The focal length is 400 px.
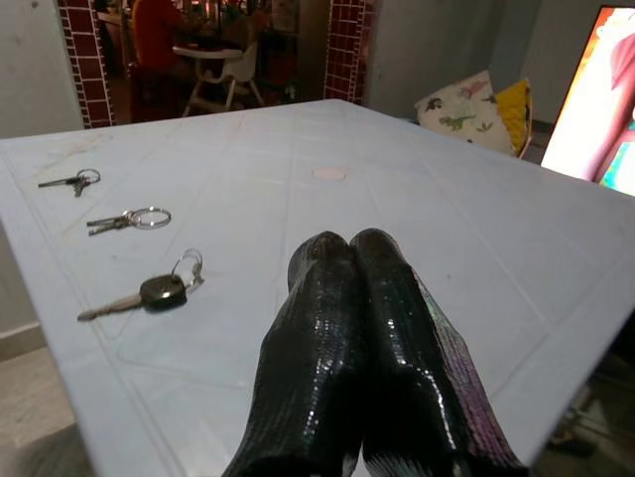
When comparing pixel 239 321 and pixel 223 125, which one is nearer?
pixel 239 321

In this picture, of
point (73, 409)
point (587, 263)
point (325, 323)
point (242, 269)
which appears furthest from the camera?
point (587, 263)

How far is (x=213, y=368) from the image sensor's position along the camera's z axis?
26.9cm

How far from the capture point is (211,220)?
44.7cm

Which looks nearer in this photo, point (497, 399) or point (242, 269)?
point (497, 399)

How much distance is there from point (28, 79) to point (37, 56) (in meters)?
0.058

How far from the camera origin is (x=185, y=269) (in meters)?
0.362

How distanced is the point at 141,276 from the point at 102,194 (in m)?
0.190

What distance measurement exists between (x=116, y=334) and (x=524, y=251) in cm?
40.7

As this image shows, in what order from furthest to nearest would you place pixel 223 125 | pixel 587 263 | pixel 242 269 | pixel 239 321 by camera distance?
pixel 223 125, pixel 587 263, pixel 242 269, pixel 239 321

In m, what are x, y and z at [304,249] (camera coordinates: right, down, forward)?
(-0.003, 0.004, 0.092)

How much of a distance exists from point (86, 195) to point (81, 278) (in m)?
0.176

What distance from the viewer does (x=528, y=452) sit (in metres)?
0.234

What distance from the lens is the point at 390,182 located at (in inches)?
23.26

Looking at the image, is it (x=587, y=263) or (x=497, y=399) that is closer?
(x=497, y=399)

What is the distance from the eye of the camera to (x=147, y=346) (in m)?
0.282

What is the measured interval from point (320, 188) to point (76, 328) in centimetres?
33.6

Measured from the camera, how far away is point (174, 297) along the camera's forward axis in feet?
1.047

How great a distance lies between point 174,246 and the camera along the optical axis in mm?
394

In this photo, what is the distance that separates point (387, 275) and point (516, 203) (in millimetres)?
561

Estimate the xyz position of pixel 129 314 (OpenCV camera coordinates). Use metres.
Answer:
(-0.145, 0.062, 0.308)

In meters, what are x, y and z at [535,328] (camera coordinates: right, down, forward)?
(0.178, 0.079, 0.333)

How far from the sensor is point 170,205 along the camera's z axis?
47.1 centimetres
